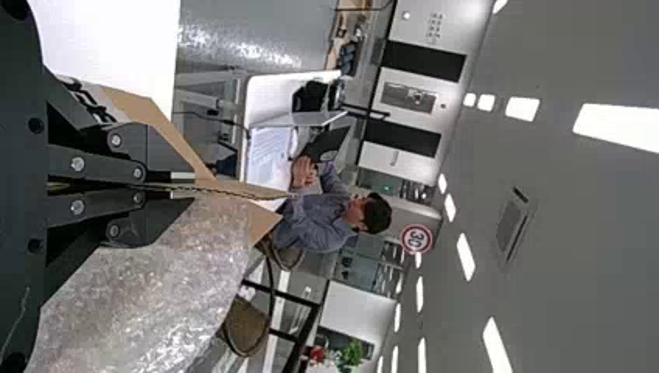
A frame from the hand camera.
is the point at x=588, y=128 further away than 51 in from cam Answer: Yes.
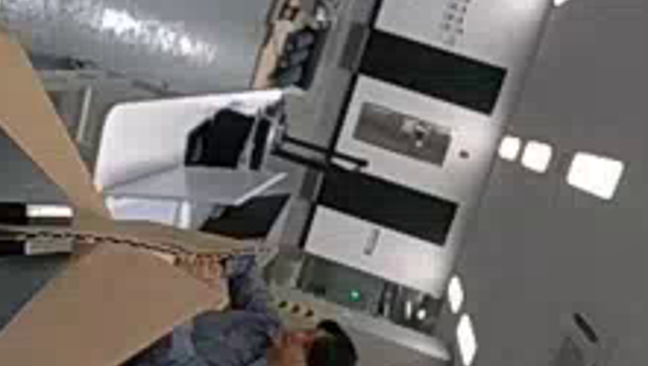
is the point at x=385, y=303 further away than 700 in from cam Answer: No.
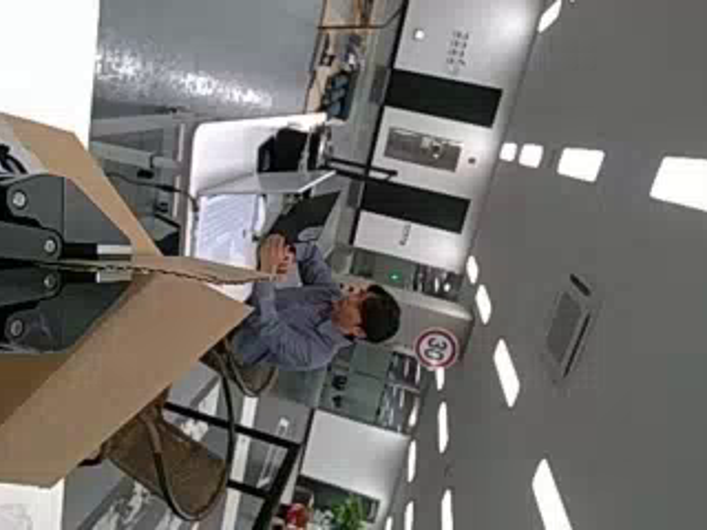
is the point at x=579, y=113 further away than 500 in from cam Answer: No.
